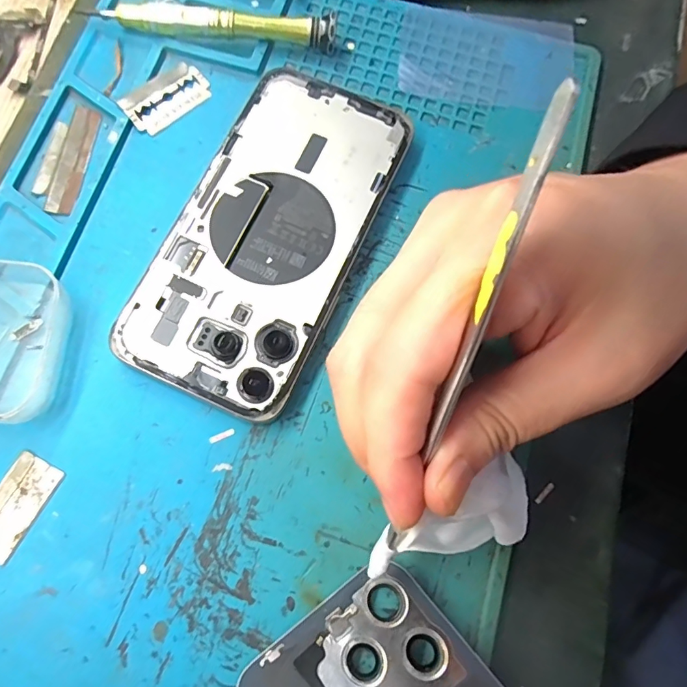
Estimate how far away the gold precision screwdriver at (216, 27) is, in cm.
21.6
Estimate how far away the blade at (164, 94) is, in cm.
21.4
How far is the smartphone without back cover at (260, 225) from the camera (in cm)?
19.5
